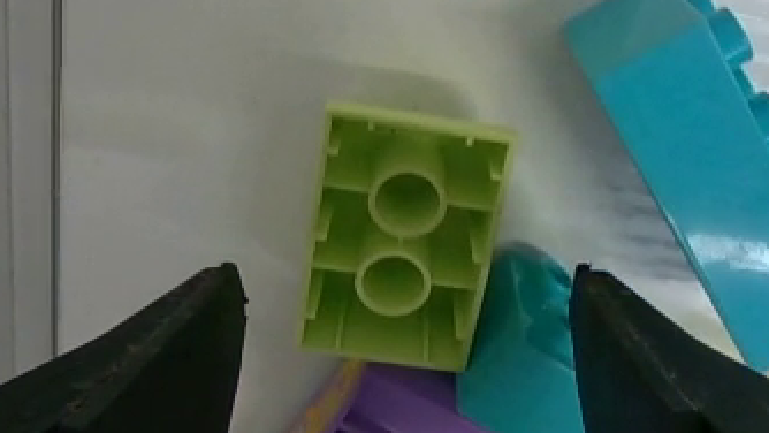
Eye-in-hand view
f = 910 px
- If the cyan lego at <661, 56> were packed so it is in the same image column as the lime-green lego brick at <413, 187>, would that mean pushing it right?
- No
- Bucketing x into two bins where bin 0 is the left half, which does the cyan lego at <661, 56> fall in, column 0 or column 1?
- Column 1
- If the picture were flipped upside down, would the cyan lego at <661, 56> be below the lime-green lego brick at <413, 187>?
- Yes
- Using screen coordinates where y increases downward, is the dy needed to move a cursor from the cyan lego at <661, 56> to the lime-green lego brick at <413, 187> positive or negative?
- Positive
